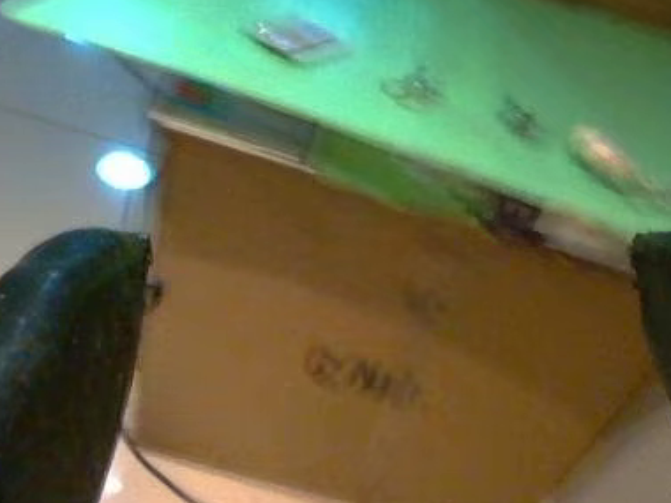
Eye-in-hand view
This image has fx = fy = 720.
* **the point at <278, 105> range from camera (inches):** 20.1
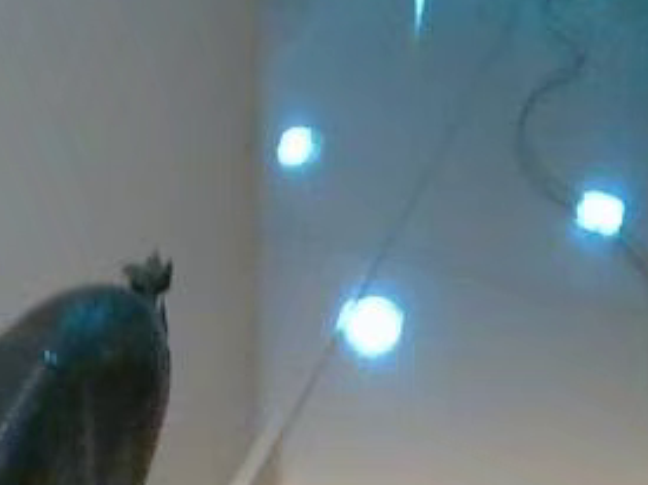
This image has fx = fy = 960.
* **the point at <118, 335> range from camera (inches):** 3.5
